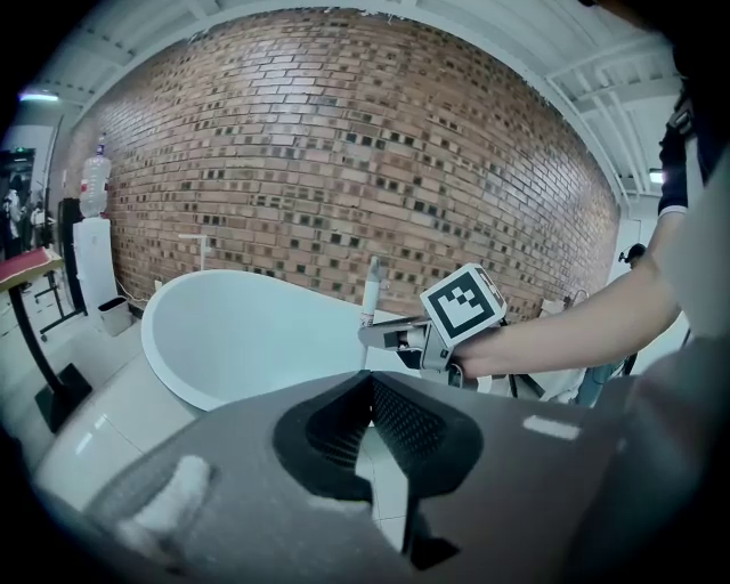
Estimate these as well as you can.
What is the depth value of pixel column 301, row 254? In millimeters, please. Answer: approximately 795 mm
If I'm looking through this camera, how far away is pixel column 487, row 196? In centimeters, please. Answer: approximately 76.7 cm
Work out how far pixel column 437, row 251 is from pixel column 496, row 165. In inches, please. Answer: approximately 24.5 in
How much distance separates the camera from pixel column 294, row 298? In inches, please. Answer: approximately 30.9 in
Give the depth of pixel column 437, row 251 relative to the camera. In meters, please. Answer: approximately 0.847 m
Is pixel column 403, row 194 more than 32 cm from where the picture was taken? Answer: yes
